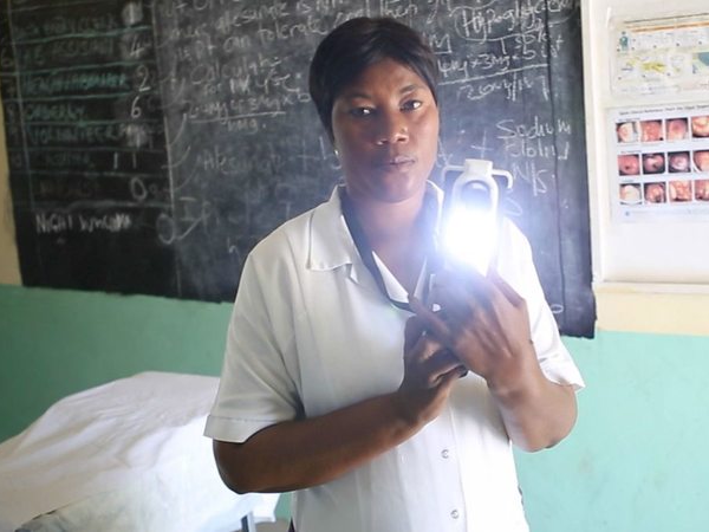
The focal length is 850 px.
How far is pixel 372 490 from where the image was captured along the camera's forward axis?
1.09 metres

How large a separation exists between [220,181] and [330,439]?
2147 millimetres

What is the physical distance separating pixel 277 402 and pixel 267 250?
0.20 m

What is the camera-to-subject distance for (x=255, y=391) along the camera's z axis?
3.55 feet

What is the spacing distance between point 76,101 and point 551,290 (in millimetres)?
2069

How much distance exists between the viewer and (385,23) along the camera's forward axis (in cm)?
113

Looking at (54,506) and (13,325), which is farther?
(13,325)

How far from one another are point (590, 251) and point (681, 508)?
29.5 inches

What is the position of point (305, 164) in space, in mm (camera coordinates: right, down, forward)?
(-165, -339, 2848)

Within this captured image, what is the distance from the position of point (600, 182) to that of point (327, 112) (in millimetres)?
1351

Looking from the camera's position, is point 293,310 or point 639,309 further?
point 639,309

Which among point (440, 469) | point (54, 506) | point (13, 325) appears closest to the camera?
point (440, 469)

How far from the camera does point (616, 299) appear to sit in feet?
7.69

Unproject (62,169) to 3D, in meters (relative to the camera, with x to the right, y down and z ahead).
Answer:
(-1.22, -0.40, 3.52)

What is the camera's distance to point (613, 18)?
2.21 meters

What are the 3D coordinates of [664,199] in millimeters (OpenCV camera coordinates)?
(806, -174, 2232)

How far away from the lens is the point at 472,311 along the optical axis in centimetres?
97

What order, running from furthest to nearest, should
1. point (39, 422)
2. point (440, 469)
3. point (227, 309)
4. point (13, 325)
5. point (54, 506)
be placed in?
point (13, 325) → point (227, 309) → point (39, 422) → point (54, 506) → point (440, 469)

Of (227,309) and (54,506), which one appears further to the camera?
(227,309)

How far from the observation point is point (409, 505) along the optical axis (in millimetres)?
1083

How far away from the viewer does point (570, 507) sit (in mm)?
2534

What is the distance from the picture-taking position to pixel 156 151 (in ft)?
10.5

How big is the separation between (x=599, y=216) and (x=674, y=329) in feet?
1.16
